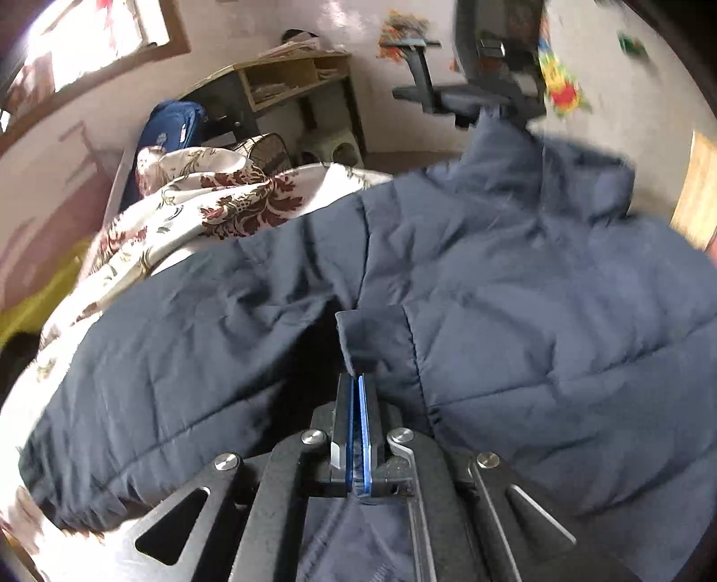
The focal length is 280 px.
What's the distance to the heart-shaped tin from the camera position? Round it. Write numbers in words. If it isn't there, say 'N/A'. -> N/A
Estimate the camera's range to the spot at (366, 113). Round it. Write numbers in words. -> one hundred thirty-nine centimetres
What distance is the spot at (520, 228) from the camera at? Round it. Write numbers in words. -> twenty-one centimetres
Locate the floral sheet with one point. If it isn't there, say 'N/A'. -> (215, 202)
